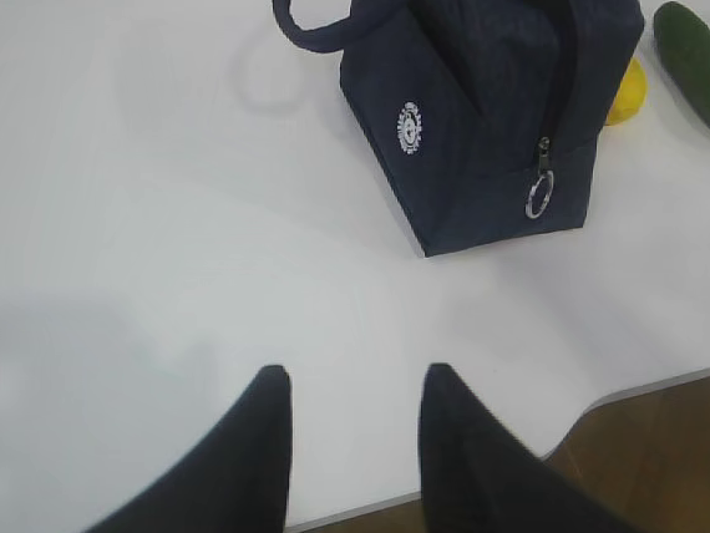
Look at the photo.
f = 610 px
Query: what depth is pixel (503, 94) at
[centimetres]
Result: Approx. 34.5 cm.
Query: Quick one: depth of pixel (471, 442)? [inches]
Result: Approx. 3.5 in.
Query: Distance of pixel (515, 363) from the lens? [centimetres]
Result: Approx. 40.0 cm.
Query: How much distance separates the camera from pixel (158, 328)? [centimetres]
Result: Approx. 42.1 cm.
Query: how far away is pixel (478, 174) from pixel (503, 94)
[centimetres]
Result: Approx. 5.4 cm.
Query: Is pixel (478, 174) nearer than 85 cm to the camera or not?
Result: Yes.
